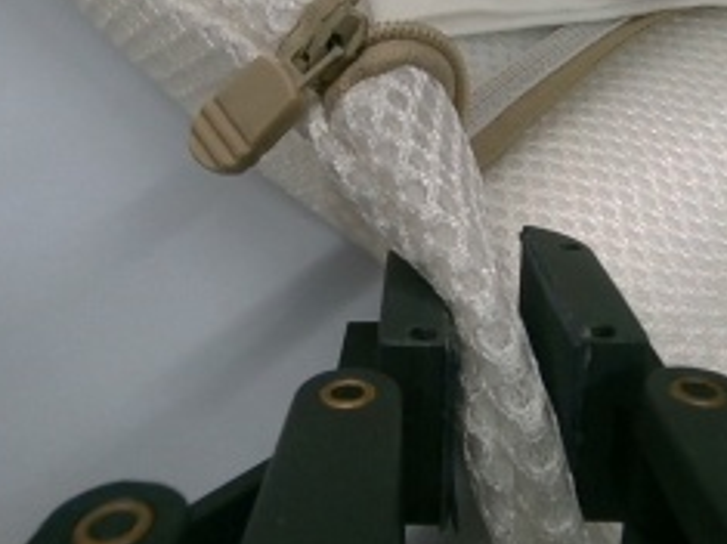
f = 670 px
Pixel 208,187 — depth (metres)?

0.125 metres

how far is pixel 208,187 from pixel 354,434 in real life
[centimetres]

7.4 centimetres

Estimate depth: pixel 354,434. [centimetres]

6.4 centimetres

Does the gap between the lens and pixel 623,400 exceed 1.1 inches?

Yes

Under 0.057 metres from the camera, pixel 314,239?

No

